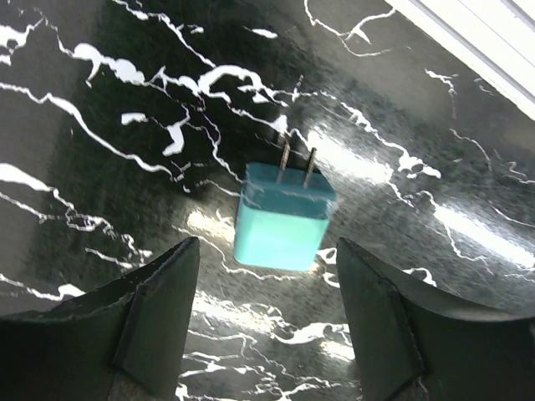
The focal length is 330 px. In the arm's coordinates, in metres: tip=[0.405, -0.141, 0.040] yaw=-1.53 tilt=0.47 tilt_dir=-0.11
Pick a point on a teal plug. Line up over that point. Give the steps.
Teal plug: at (287, 204)
Going straight down, the gripper lands at: (266, 242)
Error right in the image: about 0.010 m
Error up in the image: about 0.019 m
Image right, in the arm's axes = (cos(yaw), sin(yaw)) = (cos(-1.53), sin(-1.53)) = (0.041, -0.999)
Image up, in the arm's axes = (-sin(yaw), cos(yaw)) = (0.999, 0.041)
Move = error right * image right + error up * image up = 0.010 * (0.041, -0.999) + 0.019 * (0.999, 0.041) = (0.019, -0.009) m
New position = tip + move = (0.405, -0.141) + (0.019, -0.009) = (0.424, -0.150) m
Length of the move = sqrt(0.019^2 + (-0.009)^2) = 0.021 m
Lined up to begin with (within 0.02 m)? 0.021 >= 0.02, so no
